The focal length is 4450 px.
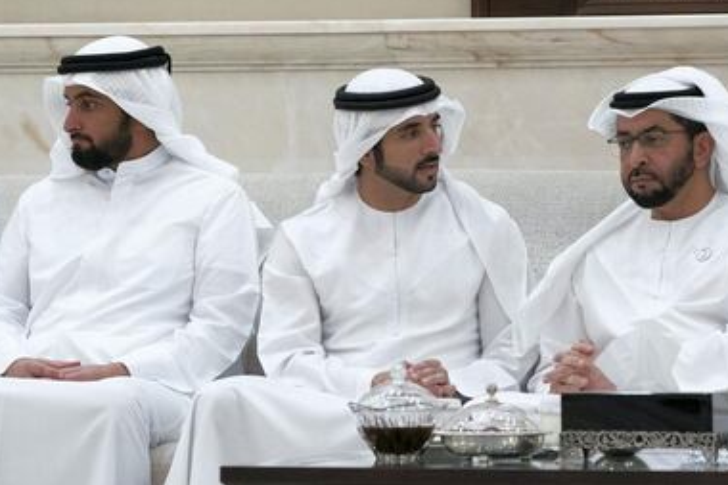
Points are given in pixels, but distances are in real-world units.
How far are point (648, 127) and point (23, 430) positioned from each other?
60.5 inches

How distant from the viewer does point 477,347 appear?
10181 millimetres

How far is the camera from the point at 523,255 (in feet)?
33.3

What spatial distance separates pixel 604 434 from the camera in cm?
770

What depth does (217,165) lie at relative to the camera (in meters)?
10.7

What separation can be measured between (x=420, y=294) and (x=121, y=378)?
0.81 m

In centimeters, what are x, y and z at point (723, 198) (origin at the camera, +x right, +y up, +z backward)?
(81, 10, -999)

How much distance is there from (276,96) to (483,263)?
6.93 feet

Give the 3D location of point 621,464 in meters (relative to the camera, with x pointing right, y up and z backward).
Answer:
(0.44, -0.38, -7.59)

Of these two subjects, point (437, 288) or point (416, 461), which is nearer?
point (416, 461)

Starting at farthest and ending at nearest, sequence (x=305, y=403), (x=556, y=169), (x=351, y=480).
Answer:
(x=556, y=169)
(x=305, y=403)
(x=351, y=480)

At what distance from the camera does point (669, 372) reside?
9.69 m

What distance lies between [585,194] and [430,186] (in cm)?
51

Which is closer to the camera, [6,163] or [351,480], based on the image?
[351,480]

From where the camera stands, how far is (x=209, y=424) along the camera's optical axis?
915 centimetres

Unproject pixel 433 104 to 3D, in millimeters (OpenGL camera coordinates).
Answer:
(160, 315, -10171)

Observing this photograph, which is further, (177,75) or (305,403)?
(177,75)

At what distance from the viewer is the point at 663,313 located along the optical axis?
9773 mm

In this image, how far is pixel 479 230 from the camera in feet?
33.3

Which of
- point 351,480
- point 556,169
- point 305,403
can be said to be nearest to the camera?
point 351,480

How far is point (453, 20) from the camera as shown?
39.1 feet

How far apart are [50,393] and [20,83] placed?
3.03m

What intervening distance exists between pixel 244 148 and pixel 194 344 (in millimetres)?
2145
